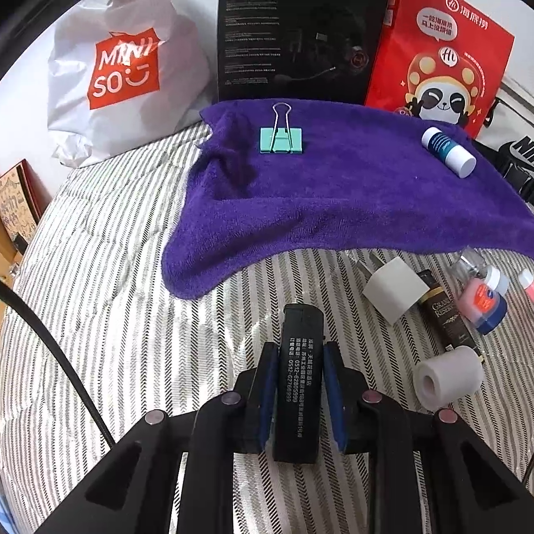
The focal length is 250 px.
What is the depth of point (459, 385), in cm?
10.2
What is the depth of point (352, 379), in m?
0.087
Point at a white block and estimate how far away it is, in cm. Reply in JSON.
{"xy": [394, 290], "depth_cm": 13.1}
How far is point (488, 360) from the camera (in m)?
0.136
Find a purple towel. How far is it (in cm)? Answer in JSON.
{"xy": [345, 206], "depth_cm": 14.3}
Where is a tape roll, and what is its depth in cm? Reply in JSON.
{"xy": [447, 376], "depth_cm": 10.3}
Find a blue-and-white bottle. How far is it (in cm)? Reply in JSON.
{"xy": [449, 152], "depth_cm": 24.1}
